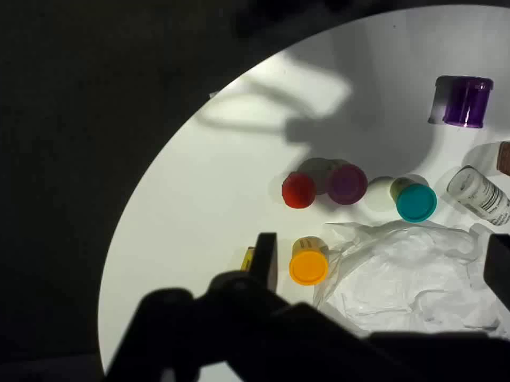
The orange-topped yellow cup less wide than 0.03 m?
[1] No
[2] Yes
[1]
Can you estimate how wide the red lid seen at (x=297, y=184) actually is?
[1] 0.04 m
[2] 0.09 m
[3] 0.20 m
[1]
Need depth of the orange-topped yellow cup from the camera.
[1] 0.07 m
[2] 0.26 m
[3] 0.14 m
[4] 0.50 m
[4]
